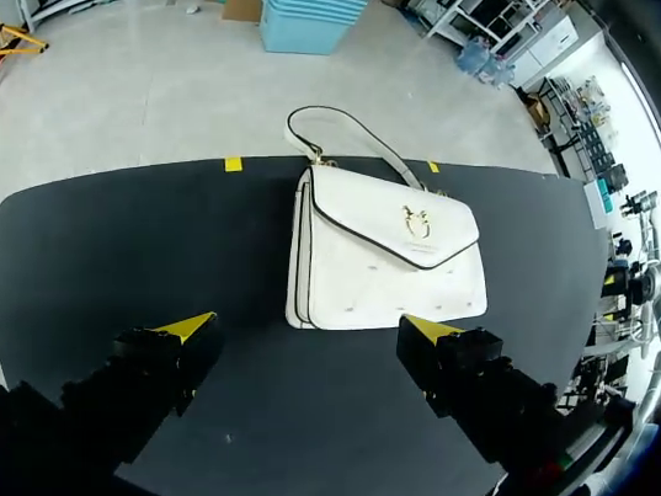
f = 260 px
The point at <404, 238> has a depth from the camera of 0.211 m.
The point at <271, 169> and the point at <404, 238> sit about 0.145 m from each other.
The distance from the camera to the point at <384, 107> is 1.495 m.
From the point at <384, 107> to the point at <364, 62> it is 0.477 m.
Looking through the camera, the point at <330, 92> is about 1.339 m away.
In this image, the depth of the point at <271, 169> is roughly 0.249 m.
